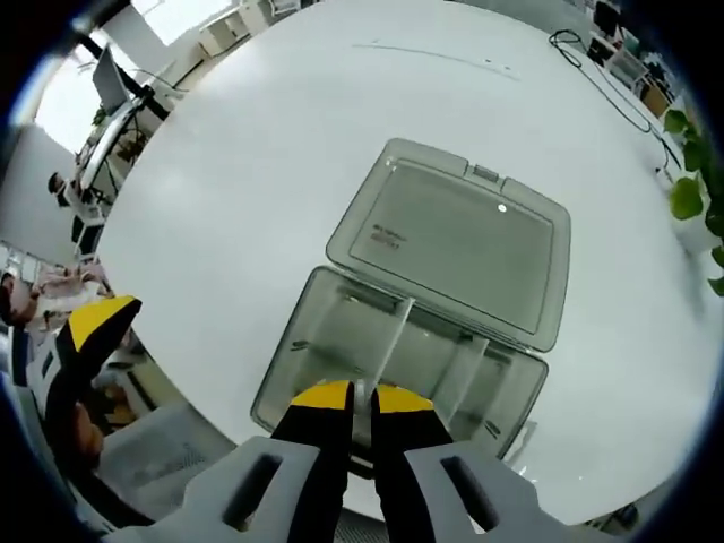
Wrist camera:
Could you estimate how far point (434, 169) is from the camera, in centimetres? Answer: roughly 16.1 centimetres
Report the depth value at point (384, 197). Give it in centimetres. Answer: roughly 16.2 centimetres
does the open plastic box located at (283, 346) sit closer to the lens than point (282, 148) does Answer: yes
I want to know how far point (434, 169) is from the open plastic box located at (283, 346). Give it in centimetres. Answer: roughly 16.2 centimetres
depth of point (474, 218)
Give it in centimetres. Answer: roughly 15.0 centimetres
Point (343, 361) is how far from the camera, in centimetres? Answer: roughly 16.8 centimetres
